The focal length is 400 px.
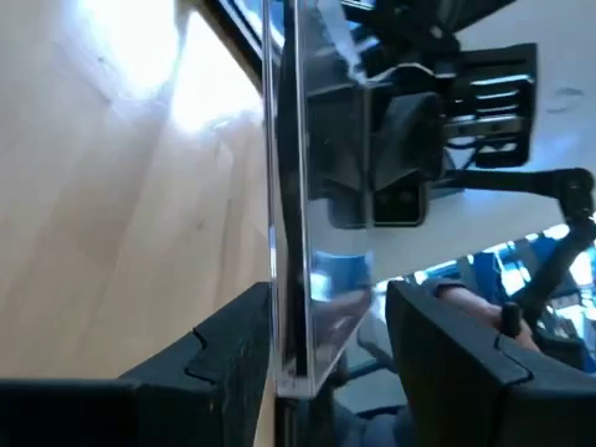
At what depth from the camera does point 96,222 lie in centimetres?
25.2

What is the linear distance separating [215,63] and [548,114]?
9.729 feet

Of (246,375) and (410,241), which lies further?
(410,241)

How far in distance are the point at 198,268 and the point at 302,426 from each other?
17.1cm

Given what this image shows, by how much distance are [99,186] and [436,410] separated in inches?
10.08

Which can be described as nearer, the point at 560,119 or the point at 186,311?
the point at 186,311

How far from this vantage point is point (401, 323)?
0.299 feet

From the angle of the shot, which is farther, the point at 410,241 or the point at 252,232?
the point at 410,241

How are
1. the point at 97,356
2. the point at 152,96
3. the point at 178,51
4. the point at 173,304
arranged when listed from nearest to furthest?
the point at 97,356 → the point at 173,304 → the point at 152,96 → the point at 178,51

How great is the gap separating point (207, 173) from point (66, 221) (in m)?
0.178

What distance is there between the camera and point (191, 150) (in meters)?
0.385

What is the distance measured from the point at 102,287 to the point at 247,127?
33.7 cm

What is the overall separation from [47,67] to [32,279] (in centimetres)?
15.1

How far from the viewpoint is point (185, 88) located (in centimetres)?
42.0

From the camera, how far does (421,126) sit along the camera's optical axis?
25.6cm

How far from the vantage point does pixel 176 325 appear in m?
0.285

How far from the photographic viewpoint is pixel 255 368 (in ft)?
0.265

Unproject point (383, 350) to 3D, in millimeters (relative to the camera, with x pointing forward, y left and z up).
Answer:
(914, -191, -288)

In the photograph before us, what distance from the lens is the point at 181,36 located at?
0.453 metres

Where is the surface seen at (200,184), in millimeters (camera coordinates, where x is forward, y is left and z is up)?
(378, 93, 37)

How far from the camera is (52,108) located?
254 millimetres

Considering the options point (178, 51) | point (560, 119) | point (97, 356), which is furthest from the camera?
point (560, 119)

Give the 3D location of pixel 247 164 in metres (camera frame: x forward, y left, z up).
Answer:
(0.487, 0.062, 0.071)
